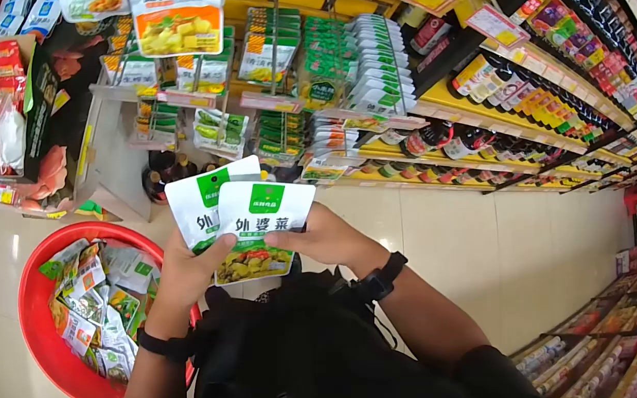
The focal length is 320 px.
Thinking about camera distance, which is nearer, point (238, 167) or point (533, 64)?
point (238, 167)

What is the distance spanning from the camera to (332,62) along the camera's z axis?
577 mm

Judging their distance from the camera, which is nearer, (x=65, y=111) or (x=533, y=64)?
(x=65, y=111)

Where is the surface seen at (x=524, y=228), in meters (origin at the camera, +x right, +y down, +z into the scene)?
(1.593, 0.269, 2.062)

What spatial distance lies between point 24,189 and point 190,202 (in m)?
0.40

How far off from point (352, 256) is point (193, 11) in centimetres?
36.4

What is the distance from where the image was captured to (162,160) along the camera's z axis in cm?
116.0

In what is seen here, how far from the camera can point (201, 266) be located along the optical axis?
345mm

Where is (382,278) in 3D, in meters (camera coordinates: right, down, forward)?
(0.081, 0.101, 0.388)

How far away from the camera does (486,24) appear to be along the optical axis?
298mm

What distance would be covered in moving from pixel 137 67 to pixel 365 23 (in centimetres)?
49.6

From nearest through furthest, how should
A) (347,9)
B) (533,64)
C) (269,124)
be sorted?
(533,64) < (347,9) < (269,124)

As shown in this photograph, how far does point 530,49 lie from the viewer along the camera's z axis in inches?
20.02

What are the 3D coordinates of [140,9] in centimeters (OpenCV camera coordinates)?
(-20.3, -21.8, 27.5)

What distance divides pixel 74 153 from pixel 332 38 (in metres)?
0.57

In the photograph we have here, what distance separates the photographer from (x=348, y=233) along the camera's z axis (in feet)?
1.33

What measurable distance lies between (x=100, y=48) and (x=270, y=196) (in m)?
0.55

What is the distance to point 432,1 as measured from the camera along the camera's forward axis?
0.27 m

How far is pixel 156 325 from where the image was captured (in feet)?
1.08

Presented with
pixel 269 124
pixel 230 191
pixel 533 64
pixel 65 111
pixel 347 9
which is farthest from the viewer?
pixel 269 124

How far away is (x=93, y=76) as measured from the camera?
497 millimetres

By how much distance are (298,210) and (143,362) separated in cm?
28.4

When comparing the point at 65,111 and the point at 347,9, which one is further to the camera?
the point at 347,9
